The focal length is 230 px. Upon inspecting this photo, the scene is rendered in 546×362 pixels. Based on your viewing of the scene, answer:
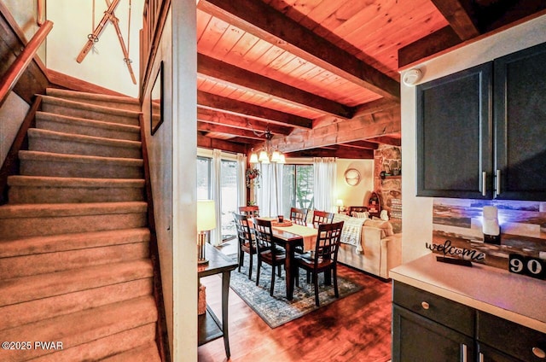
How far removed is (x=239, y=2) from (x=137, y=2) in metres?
3.55

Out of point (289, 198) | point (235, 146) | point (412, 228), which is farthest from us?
point (289, 198)

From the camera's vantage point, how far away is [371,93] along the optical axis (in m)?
2.89

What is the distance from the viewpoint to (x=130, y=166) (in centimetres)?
219

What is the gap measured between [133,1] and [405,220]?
4911mm

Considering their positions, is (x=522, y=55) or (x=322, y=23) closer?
(x=522, y=55)

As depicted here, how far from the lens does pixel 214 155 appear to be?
5.26m

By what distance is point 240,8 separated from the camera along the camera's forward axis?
52.3 inches

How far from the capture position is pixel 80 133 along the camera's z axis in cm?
224

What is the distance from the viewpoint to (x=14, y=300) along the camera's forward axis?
3.92 feet

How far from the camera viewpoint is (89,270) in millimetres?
1488

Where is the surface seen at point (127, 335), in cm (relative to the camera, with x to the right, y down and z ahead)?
(-85, 91, 133)

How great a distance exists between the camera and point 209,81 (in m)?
2.61

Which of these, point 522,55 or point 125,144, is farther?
point 125,144

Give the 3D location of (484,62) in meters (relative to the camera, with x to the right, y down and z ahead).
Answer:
(1.36, -0.76, 1.46)

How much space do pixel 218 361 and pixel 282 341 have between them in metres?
0.60

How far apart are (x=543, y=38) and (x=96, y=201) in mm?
3213

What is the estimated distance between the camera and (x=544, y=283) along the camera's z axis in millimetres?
1234

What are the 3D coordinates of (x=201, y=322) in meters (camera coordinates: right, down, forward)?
(-0.61, 1.22, 1.95)

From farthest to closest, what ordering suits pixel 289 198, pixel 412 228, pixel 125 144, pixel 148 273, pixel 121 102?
pixel 289 198
pixel 121 102
pixel 125 144
pixel 412 228
pixel 148 273

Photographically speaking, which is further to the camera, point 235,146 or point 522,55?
point 235,146

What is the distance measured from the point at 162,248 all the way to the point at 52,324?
0.66 m

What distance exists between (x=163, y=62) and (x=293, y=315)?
8.83ft
